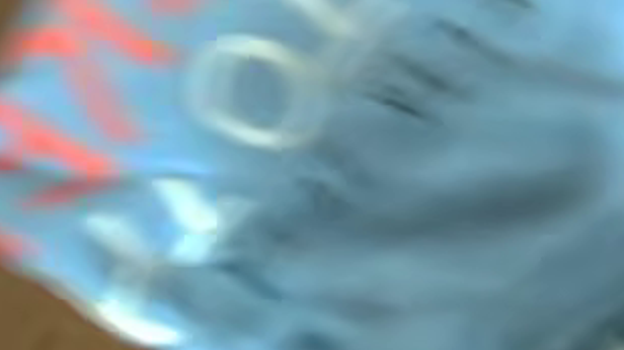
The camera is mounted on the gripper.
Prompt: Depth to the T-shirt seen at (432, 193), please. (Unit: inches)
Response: I'd say 8.0 inches.

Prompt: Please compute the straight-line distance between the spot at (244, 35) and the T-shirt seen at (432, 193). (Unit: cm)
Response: Around 7.8 centimeters, point to point.

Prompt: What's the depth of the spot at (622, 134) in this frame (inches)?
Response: The depth is 7.2 inches.

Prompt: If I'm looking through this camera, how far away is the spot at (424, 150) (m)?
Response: Around 0.204 meters.

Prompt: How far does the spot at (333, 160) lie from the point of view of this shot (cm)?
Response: Approximately 21.4 centimeters.

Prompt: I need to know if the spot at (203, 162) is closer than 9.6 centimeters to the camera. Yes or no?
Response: No

